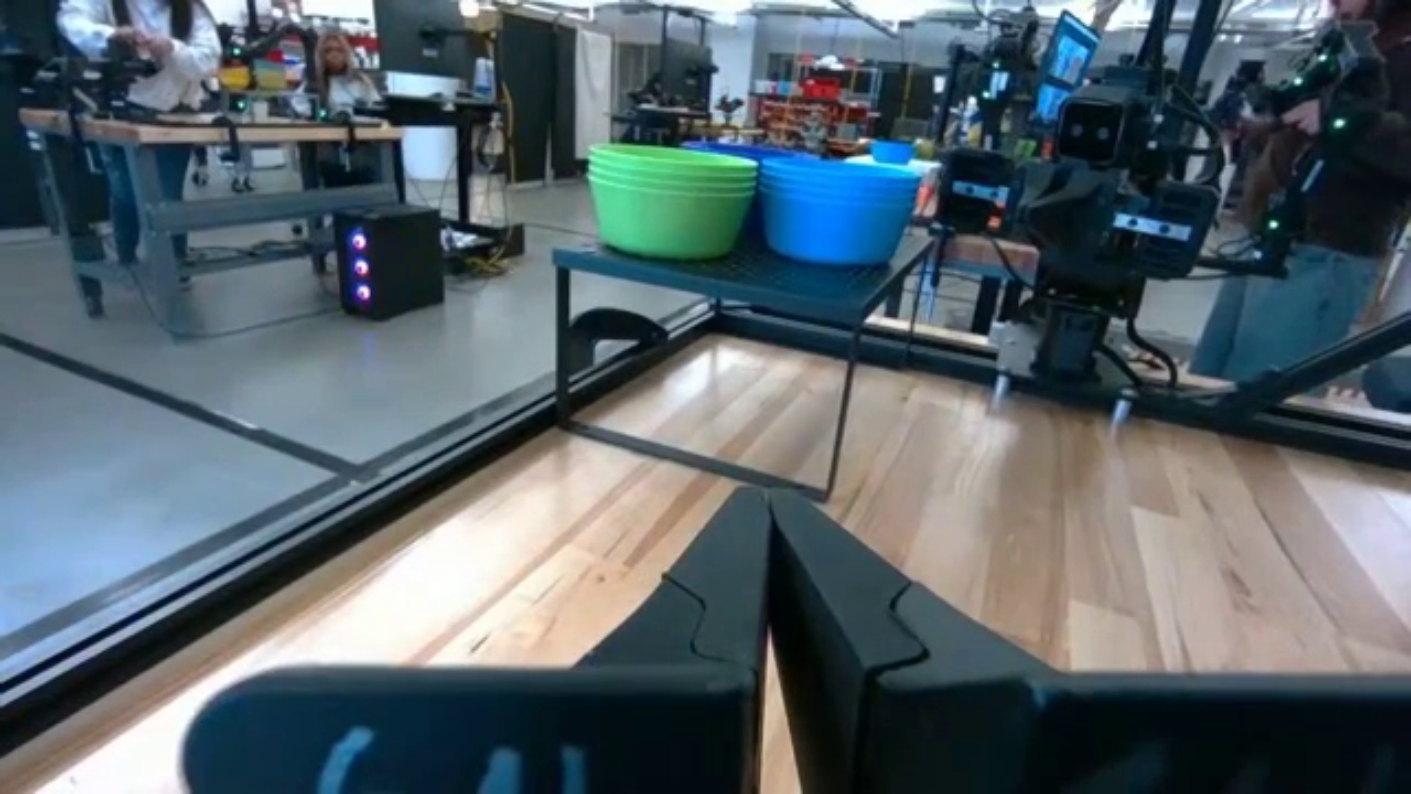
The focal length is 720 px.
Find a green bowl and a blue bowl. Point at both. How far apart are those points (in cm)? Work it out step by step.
Green bowl: at (669, 223), depth: about 47.1 cm
Blue bowl: at (834, 232), depth: about 49.8 cm
Offset across the image: about 11.4 cm
Depth offset = 49.8 - 47.1 = 2.7 cm
Distance = sqrt(offset across the image^2 + depth offset^2) = sqrt(11.4^2 + 2.7^2) = 11.7 cm
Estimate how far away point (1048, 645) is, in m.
0.356
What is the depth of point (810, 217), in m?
0.496
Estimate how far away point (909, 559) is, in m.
0.417
